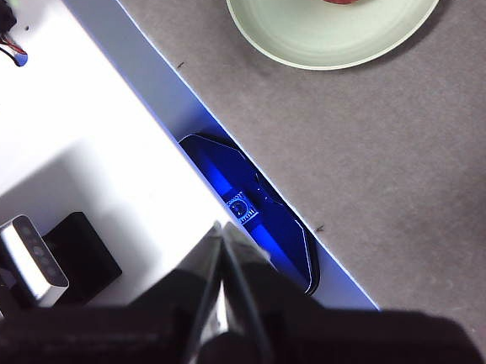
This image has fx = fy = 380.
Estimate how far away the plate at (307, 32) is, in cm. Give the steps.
Physical span ≈ 17.6 cm
Edges: (232, 15), (429, 15)
Apparent span = 429 − 232 = 197 px
Distance from the camera = focal length × physical span ÷ apparent span = 380 × 17.6 ÷ 197 = 33.9 cm
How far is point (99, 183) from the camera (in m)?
0.406
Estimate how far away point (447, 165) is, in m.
0.332
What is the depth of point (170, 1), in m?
0.414
